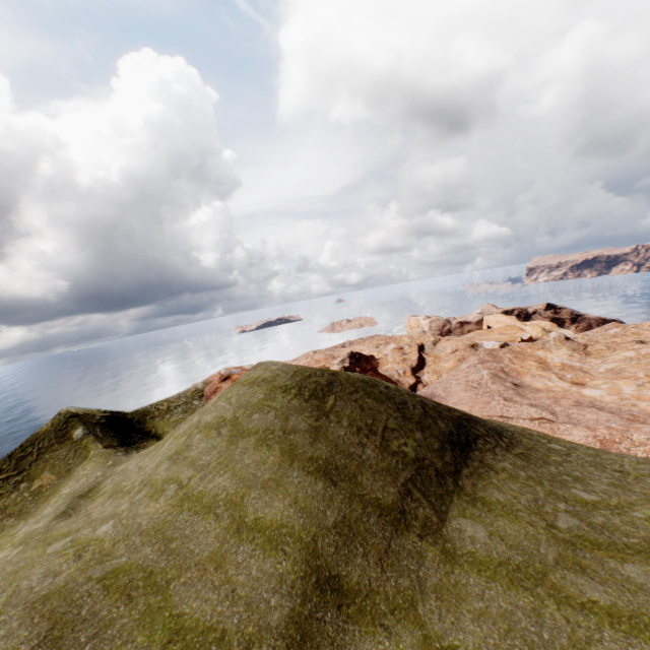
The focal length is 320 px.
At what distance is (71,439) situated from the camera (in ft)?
85.5

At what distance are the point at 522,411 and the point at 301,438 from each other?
979 inches

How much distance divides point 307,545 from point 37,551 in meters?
10.0

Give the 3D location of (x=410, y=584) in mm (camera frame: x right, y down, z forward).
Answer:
(2434, 7361, 9219)

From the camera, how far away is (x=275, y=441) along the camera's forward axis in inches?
543

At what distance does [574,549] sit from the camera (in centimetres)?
1070

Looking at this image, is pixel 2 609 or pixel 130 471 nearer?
pixel 2 609

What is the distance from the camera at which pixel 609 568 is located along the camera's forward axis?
32.8 ft

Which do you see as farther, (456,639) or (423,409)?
(423,409)

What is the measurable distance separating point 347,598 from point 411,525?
3.22m

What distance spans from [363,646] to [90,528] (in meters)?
10.7

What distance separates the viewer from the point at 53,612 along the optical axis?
830 centimetres

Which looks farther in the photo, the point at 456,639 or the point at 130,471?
the point at 130,471

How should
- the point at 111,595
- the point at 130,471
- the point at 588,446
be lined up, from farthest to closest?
the point at 588,446, the point at 130,471, the point at 111,595

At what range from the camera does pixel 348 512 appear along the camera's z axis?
36.4ft

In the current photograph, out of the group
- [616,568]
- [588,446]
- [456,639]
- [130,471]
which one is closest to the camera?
[456,639]

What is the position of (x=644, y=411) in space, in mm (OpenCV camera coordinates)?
(25277, 6872, 25719)

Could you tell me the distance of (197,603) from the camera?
8.64 m

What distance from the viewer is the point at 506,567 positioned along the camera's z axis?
32.5ft

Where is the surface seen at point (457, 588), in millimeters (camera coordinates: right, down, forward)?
(3798, 7552, 9312)

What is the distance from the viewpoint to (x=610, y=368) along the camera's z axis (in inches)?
1496

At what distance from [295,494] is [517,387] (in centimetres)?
3329

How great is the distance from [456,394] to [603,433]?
17408 millimetres
